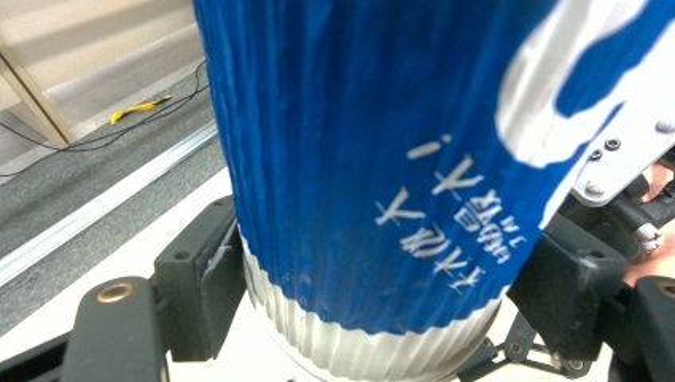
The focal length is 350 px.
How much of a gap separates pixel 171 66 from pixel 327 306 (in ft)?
7.131

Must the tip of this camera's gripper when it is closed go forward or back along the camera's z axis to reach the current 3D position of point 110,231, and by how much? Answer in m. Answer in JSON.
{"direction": "forward", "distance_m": 1.111}

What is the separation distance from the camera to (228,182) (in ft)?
1.856

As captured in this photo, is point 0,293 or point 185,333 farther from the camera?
point 0,293

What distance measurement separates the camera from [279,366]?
0.401 meters

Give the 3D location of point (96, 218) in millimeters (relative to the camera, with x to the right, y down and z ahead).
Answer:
(-881, 100, 1250)

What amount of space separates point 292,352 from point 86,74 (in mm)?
1940

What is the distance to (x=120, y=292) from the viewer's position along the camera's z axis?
0.209 ft

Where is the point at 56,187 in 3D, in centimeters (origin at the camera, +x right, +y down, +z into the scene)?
(-108.7, -1.7, 132.3)

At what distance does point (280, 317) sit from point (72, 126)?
1917 mm

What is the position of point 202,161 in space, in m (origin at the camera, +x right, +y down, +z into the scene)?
(-0.577, -0.127, 1.474)

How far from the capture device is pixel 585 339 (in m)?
0.071

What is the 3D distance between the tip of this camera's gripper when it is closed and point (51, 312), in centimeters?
49.2

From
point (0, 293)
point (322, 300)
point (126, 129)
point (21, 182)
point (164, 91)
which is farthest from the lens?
point (164, 91)

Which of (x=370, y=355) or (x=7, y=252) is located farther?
(x=7, y=252)

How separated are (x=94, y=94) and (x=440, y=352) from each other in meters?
1.998

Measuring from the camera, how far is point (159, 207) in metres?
1.309

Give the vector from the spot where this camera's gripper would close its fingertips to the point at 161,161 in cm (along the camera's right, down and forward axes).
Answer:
(-75.1, -13.3, 133.5)

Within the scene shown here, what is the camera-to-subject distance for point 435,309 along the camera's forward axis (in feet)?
0.205

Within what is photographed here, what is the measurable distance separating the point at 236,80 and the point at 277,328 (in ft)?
0.178

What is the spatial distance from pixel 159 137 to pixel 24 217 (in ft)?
1.840

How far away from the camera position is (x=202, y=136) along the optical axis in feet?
5.144

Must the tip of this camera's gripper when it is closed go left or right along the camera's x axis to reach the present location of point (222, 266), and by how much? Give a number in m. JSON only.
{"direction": "left", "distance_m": 0.034}

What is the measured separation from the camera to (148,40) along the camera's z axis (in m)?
1.636

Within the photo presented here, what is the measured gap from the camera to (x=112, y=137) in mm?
1513

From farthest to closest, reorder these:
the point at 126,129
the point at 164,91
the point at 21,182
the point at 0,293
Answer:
the point at 164,91, the point at 126,129, the point at 21,182, the point at 0,293

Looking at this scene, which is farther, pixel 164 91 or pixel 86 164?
pixel 164 91
